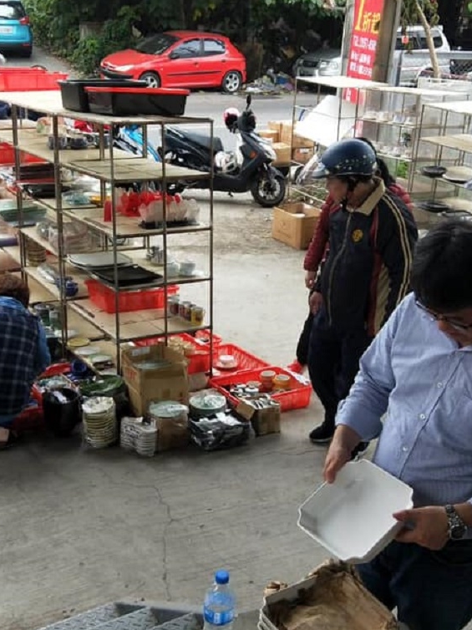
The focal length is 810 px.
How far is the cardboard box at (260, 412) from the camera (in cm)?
508.2
